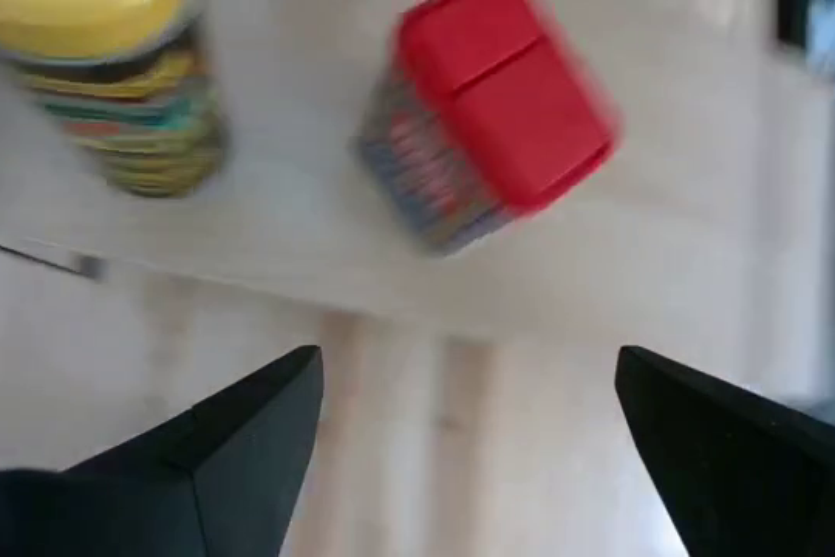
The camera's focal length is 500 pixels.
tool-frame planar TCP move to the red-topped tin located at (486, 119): right: 5 mm, up: 49 mm
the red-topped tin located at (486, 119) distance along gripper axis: 44 mm
